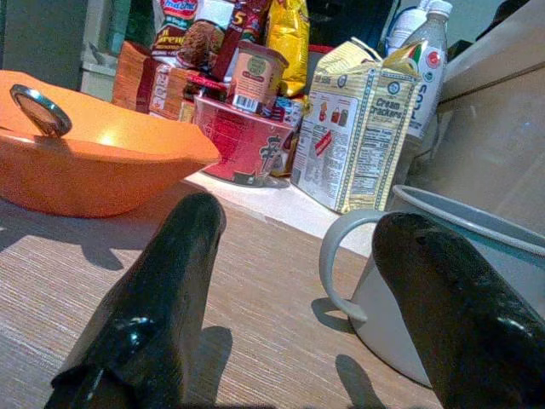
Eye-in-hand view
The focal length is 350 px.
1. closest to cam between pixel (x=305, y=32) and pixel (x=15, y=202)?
pixel (x=15, y=202)
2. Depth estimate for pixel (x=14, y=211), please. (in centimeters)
19.3 centimetres
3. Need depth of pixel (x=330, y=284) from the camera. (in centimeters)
17.0 centimetres
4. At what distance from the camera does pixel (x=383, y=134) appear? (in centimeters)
41.5 centimetres
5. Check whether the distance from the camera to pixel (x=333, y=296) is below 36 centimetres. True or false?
true
